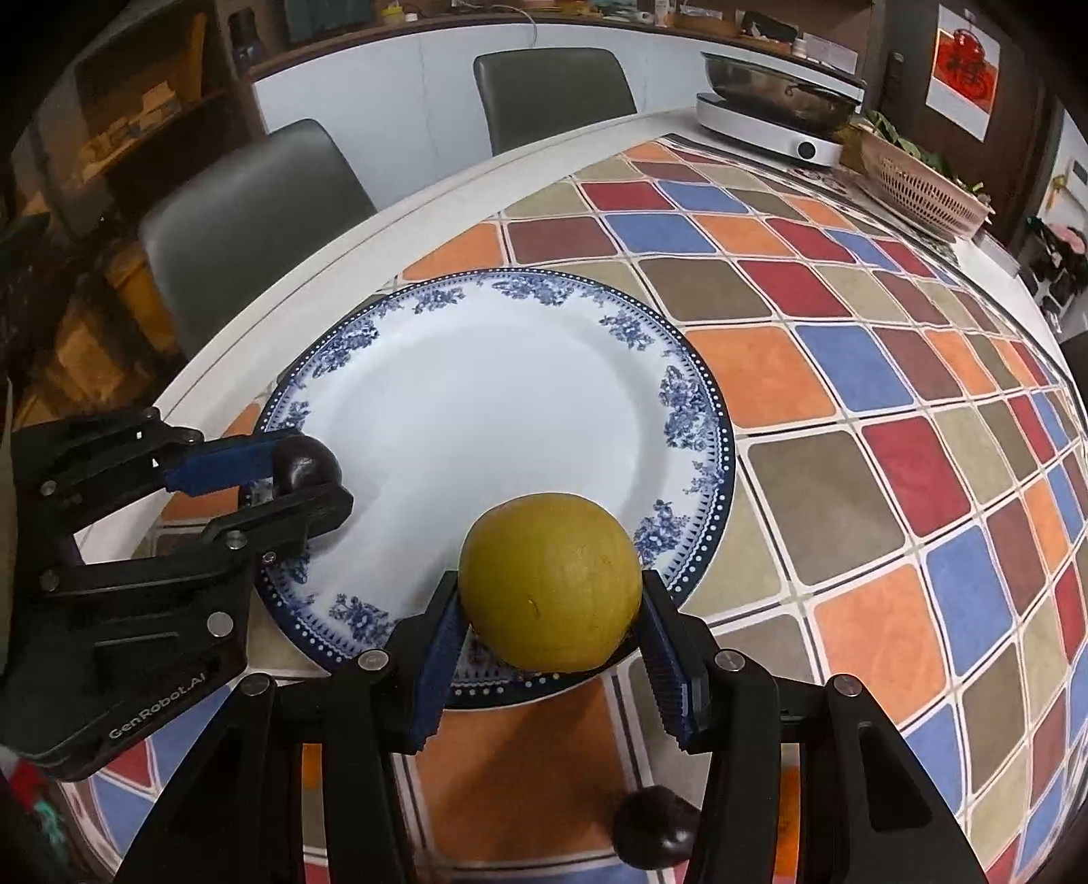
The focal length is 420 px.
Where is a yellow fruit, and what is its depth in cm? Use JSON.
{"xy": [549, 572], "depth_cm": 8.9}
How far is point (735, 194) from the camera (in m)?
0.320
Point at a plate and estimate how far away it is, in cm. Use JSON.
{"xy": [462, 394], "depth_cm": 18.7}
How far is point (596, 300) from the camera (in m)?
0.205
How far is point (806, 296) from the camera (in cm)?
22.9
